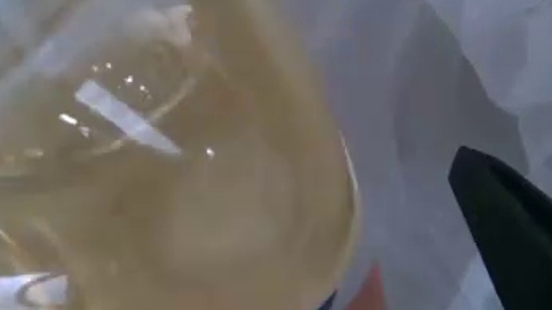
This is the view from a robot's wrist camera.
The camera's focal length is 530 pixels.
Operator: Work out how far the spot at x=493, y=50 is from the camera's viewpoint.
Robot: 19 centimeters
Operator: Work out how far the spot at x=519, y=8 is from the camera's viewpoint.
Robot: 18 centimeters
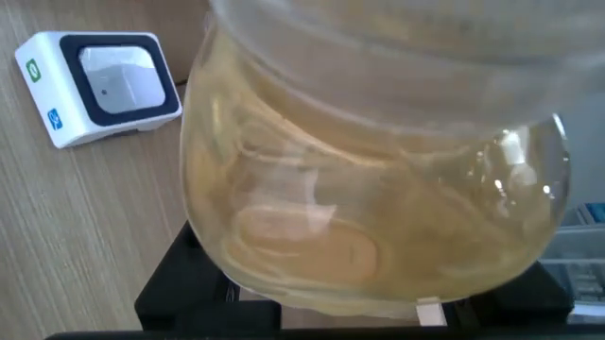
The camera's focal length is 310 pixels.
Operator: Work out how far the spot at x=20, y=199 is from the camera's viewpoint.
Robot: 27 centimeters
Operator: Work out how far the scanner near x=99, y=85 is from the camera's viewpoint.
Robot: 29 centimeters
